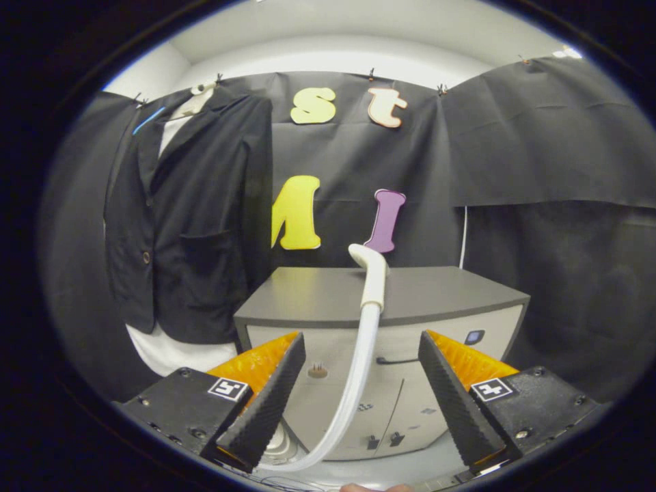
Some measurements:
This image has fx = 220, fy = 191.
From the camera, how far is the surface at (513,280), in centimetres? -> Approx. 58.4 cm.
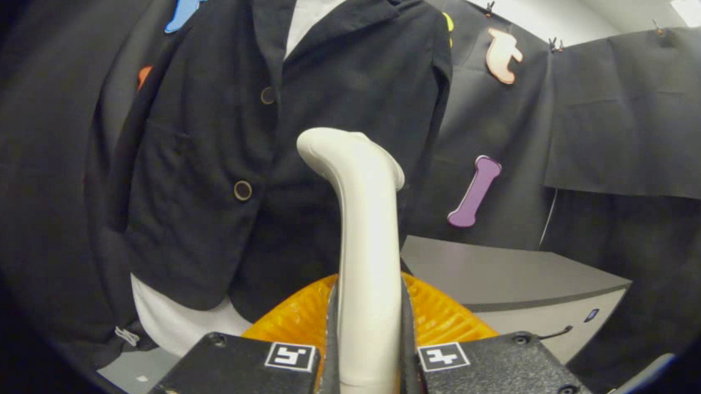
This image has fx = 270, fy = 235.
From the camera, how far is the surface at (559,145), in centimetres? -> Approx. 78.9 cm.
